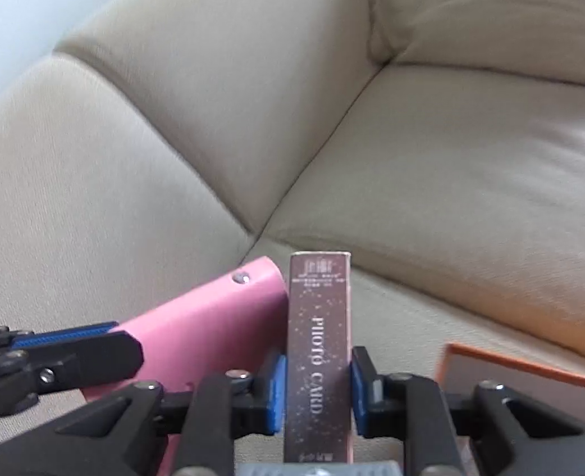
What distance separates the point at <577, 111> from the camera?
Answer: ~41.5 cm
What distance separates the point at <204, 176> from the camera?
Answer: ~46.3 cm
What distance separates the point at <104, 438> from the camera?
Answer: ~6.3 cm
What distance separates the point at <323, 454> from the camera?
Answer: ~10.9 cm
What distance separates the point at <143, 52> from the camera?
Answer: ~40.1 cm
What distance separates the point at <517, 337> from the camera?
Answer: ~32.4 cm
